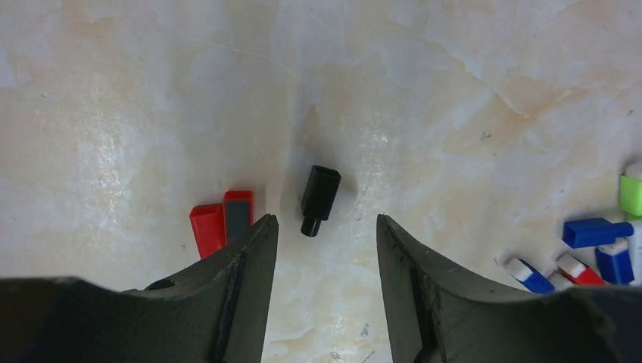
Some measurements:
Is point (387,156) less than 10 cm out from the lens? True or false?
False.
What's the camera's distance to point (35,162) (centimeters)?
13.8 cm.
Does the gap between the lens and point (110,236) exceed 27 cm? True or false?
False.
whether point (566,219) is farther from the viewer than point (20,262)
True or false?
True.
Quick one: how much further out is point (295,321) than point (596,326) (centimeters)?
15.6 cm.
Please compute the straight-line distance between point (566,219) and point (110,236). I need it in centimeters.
25.3 cm.
